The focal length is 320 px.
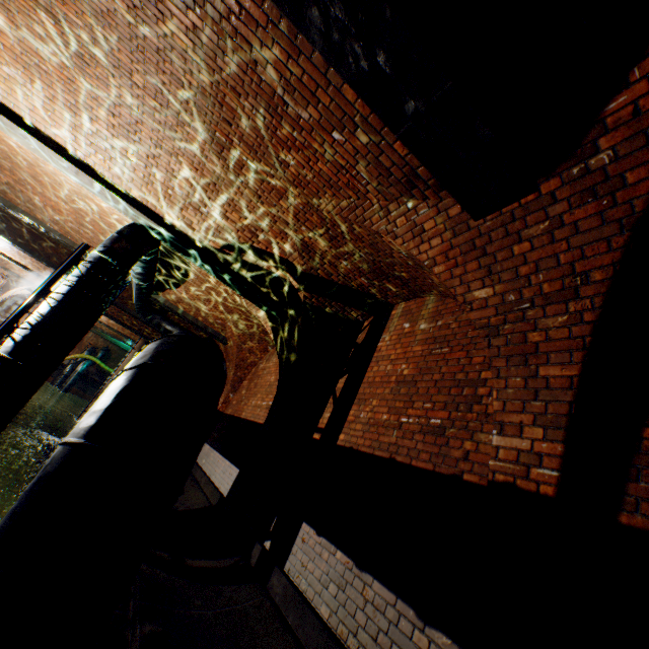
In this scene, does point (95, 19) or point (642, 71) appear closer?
point (642, 71)

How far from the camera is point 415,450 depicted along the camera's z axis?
3402 millimetres

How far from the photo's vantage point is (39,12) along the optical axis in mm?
3705

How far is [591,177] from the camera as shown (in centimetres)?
223

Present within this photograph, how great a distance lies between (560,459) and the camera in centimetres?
211

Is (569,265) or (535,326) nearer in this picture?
(569,265)

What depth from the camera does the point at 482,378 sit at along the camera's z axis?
3.25 meters

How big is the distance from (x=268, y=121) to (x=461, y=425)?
12.3 feet

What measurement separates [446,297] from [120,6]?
4.79 m

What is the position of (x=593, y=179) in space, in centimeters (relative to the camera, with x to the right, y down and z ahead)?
(184, -99, 222)

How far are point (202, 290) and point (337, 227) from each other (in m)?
5.87

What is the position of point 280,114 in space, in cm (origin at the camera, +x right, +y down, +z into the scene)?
(-45, -216, 333)

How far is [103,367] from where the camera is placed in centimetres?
3131

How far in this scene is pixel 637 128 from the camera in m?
1.99

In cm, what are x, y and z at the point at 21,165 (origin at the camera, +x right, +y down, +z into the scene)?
(-690, -362, 740)

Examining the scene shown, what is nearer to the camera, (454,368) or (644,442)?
(644,442)

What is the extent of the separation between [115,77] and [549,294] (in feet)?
17.7

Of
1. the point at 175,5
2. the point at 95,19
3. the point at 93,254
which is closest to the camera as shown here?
the point at 175,5

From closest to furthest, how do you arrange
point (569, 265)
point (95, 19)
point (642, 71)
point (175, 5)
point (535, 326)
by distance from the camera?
1. point (642, 71)
2. point (569, 265)
3. point (535, 326)
4. point (175, 5)
5. point (95, 19)

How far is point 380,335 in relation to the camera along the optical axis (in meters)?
5.38

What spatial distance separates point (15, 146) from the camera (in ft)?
21.8

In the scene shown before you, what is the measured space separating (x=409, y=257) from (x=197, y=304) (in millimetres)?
7799

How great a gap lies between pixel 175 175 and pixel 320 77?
327 cm
